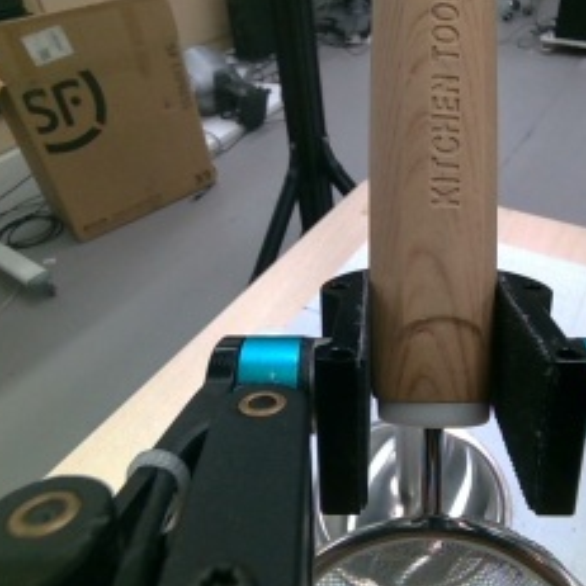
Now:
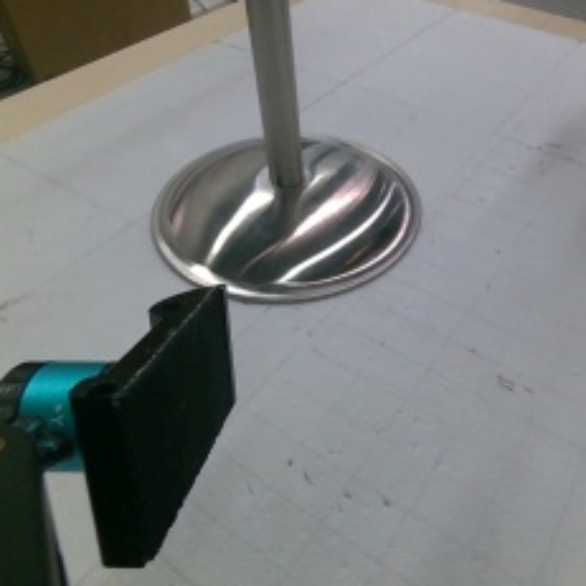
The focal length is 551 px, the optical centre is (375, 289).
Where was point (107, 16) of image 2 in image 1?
[137, 167]
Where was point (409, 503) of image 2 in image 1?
out of view
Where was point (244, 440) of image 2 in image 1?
out of view
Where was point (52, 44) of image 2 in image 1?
[89, 198]
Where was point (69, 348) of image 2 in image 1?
out of view
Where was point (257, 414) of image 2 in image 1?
out of view
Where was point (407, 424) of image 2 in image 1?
out of view
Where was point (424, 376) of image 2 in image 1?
out of view
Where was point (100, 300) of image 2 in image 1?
out of view
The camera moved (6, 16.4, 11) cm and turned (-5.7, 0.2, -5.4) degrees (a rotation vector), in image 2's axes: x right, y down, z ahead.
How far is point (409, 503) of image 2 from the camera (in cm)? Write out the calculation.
Match in image 1: out of view, so can't triangulate
Depth by eye ≈ 19.8 cm
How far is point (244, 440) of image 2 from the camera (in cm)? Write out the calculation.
Match in image 1: out of view, so can't triangulate
Depth by eye ≈ 21.2 cm
